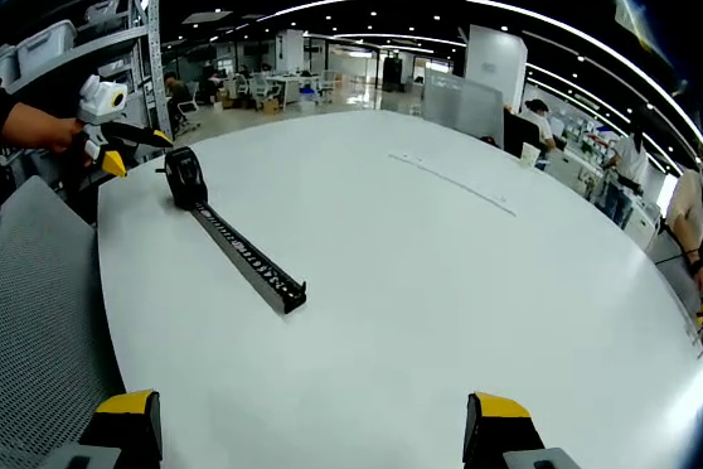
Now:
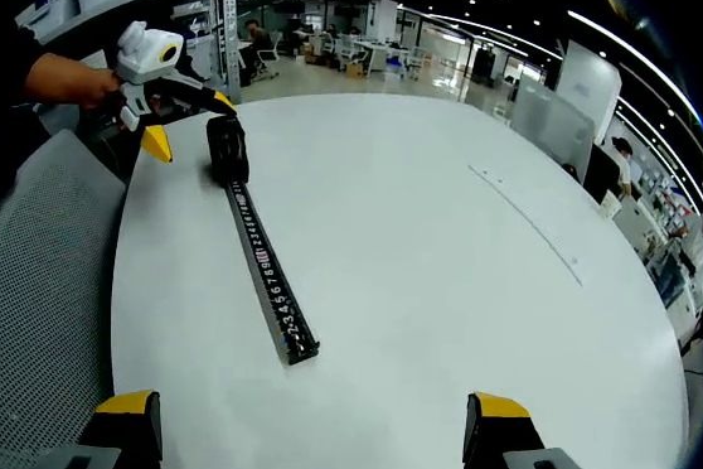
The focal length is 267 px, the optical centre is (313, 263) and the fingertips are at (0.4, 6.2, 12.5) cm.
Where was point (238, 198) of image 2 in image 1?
[203, 213]
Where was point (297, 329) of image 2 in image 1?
[284, 284]
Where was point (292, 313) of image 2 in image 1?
[276, 275]
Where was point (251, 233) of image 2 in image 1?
[223, 233]
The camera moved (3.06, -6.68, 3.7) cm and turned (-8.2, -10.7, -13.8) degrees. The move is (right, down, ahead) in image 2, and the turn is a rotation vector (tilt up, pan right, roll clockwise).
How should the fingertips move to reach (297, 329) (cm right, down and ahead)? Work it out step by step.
Same point in image 1: (284, 284)
Lens distortion: small
Without the rotation = (284, 284) rotated by (8.2, 10.7, 13.8) degrees = (334, 244)
Shift in y = 244 - 329 = -85 px
Pixels from centre = 244 - 263 = -19 px
Depth = (focal length * move down - pixels from centre * move ahead) / shift = (267 * (-6.68) - (-19) * 3.7) / (-85) = (-1783.56 - (-70.3)) / (-85) = -1713.26 / (-85) = 20.2 cm
Right of the camera = (x - centre x) * depth / focal length = (297 - 313) * 20.2 / 267 = -1.2 cm
Down from the camera = (y - centre y) * depth / focal length = (329 - 263) * 20.2 / 267 = 5.0 cm
From the fingertips = (right, down, depth) - fingertips = (-1.2, 5.0, 20.2) - (0.4, 6.2, 12.5) = (-1.6, -1.2, 7.7) cm
Between the fingers? no
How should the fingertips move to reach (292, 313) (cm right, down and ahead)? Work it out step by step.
Same point in image 1: (276, 275)
Lens distortion: small
Without the rotation = (276, 275) rotated by (8.2, 10.7, 13.8) degrees = (328, 234)
Shift in y = 234 - 313 = -79 px
Pixels from centre = 234 - 263 = -29 px
Depth = (focal length * move down - pixels from centre * move ahead) / shift = (267 * (-6.68) - (-29) * 3.7) / (-79) = (-1783.56 - (-107.3)) / (-79) = -1676.26 / (-79) = 21.2 cm
Right of the camera = (x - centre x) * depth / focal length = (292 - 313) * 21.2 / 267 = -1.7 cm
Down from the camera = (y - centre y) * depth / focal length = (313 - 263) * 21.2 / 267 = 4.0 cm
From the fingertips = (right, down, depth) - fingertips = (-1.7, 4.0, 21.2) - (0.4, 6.2, 12.5) = (-2.1, -2.2, 8.7) cm
Between the fingers? no
